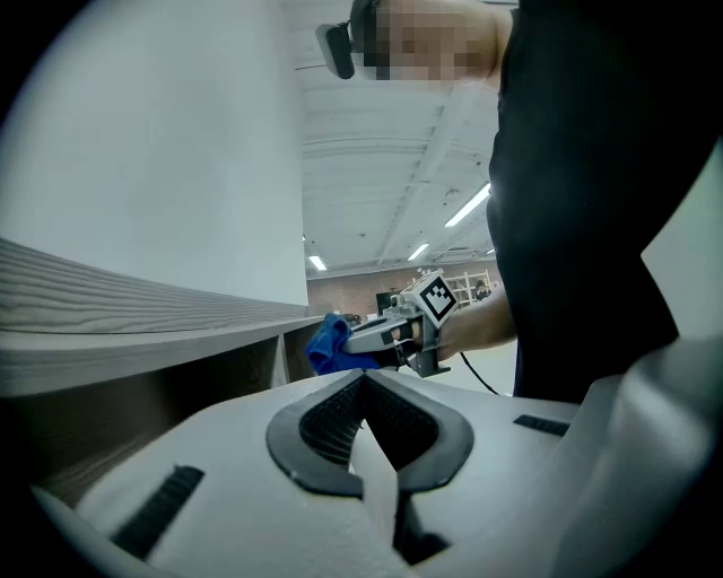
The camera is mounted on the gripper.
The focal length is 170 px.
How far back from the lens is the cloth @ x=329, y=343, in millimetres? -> It's roughly 208 millimetres from the lens.
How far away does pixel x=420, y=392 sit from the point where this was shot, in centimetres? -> Around 7.6 centimetres.
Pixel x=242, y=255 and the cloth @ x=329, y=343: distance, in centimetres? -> Best guess: 30.0 centimetres.
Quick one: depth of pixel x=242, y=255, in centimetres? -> The camera is 33.3 centimetres from pixel x=242, y=255.
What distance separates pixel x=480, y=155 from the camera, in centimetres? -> The camera is 162.8 centimetres from pixel x=480, y=155.
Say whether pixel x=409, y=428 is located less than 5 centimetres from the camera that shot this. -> no
